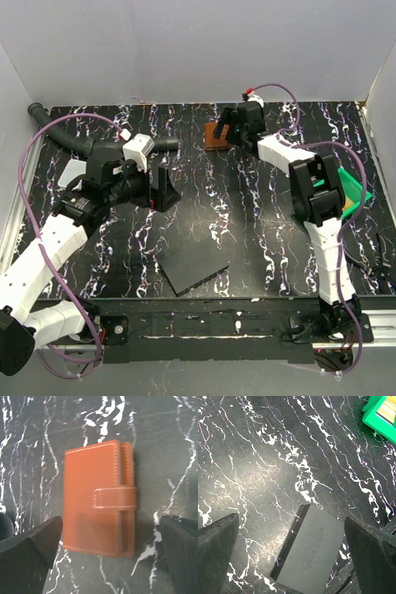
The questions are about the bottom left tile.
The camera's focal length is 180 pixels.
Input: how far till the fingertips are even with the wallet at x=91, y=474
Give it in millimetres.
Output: About 44 mm, forward only.
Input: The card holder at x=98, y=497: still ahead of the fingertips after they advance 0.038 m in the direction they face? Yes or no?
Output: no
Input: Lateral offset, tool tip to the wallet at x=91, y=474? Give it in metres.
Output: 0.012 m left, roughly.
